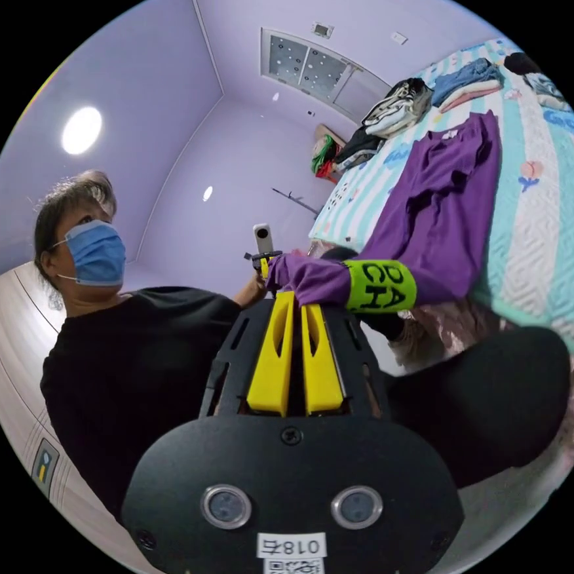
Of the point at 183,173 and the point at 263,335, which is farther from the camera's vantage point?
the point at 183,173

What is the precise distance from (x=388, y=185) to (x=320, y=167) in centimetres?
234.4

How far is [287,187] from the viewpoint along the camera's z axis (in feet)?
8.868

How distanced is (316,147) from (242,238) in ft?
6.157

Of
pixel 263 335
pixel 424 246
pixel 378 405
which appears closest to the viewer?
pixel 378 405

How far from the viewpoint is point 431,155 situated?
0.326m

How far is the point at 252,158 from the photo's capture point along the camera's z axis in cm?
255.4

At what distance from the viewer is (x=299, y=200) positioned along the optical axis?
2.758 m

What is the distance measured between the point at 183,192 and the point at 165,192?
14.20 inches

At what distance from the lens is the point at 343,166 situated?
3.296 feet

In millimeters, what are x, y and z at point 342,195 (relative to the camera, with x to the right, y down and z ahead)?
(294, -497, 906)

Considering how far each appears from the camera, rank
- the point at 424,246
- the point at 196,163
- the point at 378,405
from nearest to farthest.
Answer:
1. the point at 378,405
2. the point at 424,246
3. the point at 196,163

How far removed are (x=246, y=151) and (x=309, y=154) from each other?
1.012 meters

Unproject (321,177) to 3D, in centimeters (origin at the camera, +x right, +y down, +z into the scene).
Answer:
(52.5, -174.0, 261.4)

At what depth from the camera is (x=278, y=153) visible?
2.540 m

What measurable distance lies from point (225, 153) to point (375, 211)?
10.059 ft

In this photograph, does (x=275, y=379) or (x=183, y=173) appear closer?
(x=275, y=379)

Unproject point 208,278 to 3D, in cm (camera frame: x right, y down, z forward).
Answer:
(-137.2, -16.2, 305.6)

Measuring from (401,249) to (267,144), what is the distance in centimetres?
315.4

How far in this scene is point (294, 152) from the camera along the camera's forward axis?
2.539 m

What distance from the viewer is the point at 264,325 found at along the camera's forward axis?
0.300ft

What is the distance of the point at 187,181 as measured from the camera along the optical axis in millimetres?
2580
